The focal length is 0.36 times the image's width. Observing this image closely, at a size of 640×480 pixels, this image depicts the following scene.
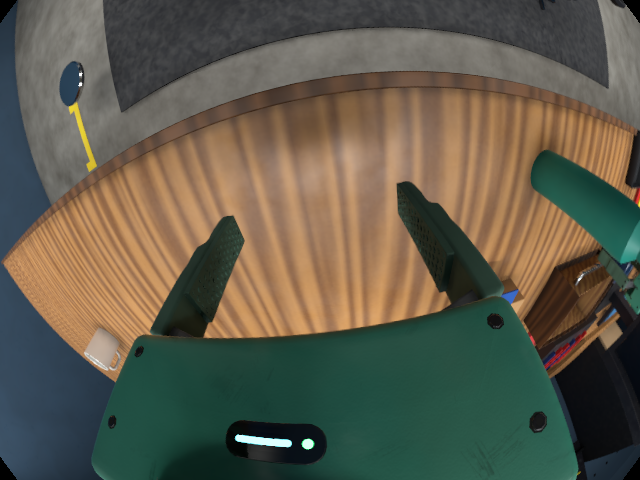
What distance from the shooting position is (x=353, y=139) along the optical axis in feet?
0.630

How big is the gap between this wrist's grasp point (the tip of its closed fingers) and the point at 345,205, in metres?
0.092

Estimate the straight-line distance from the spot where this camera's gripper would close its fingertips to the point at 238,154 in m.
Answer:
0.110

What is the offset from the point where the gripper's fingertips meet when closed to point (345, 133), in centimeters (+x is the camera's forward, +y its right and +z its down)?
(4.4, 2.6, -7.7)

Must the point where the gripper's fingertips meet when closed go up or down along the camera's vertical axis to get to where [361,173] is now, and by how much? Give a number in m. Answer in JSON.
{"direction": "up", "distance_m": 0.046}

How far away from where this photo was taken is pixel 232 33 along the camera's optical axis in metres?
0.778

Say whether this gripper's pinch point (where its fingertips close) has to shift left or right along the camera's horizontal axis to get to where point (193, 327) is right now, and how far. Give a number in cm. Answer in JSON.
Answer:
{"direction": "left", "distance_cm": 5.4}

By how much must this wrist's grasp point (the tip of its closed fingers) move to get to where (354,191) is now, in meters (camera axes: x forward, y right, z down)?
(0.076, 0.037, -0.030)

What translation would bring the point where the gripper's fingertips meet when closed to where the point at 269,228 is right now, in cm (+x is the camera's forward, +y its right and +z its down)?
(10.1, -5.1, 0.4)

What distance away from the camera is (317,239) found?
10.00 inches

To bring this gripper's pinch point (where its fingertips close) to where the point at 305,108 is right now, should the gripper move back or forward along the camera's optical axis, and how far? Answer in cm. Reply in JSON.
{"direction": "forward", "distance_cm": 3.1}

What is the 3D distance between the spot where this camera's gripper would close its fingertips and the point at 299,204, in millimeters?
88

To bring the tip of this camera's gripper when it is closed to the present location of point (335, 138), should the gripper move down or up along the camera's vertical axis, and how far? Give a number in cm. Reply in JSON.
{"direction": "up", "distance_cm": 7.3}

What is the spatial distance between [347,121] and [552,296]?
512mm

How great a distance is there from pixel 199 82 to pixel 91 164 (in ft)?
3.810

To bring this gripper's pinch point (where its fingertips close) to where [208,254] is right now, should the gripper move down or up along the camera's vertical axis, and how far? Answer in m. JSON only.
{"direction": "down", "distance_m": 0.024}

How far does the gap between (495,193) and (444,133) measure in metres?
0.105

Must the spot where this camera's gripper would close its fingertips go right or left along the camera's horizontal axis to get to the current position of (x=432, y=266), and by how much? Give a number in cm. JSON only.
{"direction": "right", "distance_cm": 5.2}

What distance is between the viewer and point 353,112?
178 millimetres

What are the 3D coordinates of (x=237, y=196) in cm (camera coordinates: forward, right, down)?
(22.4, -8.4, -4.4)
